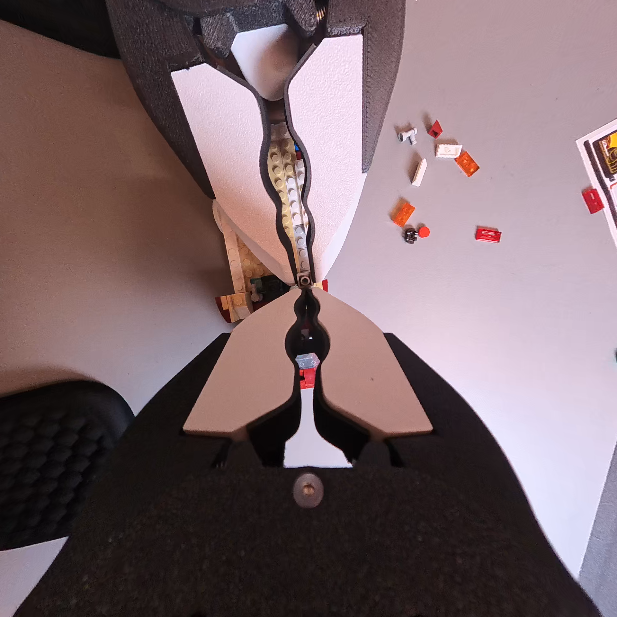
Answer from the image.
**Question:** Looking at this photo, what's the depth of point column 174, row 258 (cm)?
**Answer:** Relative to the camera, point column 174, row 258 sits at a depth of 20.4 centimetres.

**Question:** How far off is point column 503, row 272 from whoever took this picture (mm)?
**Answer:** Looking through the camera, point column 503, row 272 is about 198 millimetres away.

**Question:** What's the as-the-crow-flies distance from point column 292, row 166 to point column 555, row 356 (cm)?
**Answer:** In the real scene, point column 292, row 166 and point column 555, row 356 are separated by 24.7 centimetres, point to point.

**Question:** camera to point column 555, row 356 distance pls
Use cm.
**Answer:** Measured from the camera, point column 555, row 356 is 20.5 centimetres away.

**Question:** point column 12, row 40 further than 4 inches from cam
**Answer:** Yep

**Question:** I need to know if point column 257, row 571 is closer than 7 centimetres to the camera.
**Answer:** Yep

